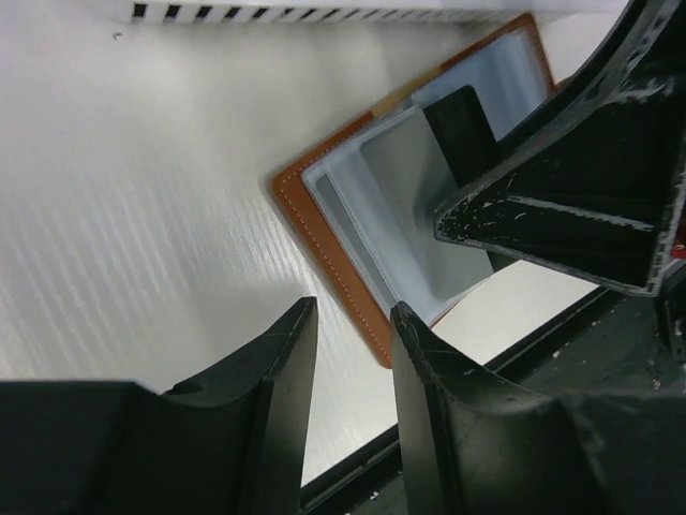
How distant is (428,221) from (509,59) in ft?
0.287

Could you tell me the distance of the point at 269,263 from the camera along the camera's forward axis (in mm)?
165

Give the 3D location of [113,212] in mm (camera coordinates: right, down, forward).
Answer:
(-77, -15, 136)

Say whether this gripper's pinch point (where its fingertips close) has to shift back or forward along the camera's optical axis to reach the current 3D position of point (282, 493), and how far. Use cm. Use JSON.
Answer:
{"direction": "back", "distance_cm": 7.1}

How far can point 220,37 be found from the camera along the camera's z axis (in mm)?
150

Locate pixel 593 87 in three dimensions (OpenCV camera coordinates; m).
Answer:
(0.073, -0.051, 0.123)

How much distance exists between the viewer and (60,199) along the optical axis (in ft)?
0.422

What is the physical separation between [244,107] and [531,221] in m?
0.114

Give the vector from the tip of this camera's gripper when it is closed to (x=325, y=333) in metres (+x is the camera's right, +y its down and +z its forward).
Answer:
(-0.011, 0.013, 0.031)

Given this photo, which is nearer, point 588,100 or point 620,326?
point 588,100

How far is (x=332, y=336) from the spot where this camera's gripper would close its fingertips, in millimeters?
37

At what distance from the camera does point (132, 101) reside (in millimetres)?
137

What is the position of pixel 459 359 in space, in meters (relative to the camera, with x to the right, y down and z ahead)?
(0.025, 0.023, 0.094)

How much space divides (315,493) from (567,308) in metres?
0.195

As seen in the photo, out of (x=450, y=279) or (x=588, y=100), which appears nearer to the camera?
(x=588, y=100)

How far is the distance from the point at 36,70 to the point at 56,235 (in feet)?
0.162

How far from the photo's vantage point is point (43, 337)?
128 mm

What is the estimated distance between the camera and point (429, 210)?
7.34 inches

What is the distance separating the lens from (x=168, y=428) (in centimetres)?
3.8

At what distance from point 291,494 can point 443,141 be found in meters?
0.145

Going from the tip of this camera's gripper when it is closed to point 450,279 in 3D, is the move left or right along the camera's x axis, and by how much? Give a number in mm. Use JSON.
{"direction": "right", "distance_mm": 47}

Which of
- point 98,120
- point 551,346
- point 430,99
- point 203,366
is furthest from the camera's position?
point 551,346

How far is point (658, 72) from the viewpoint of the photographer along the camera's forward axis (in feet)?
0.350

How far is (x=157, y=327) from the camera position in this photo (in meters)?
0.145

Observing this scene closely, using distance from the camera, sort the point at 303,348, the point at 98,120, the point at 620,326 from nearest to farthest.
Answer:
the point at 303,348, the point at 98,120, the point at 620,326

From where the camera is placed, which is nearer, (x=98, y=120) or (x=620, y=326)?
(x=98, y=120)

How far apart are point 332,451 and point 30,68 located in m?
0.179
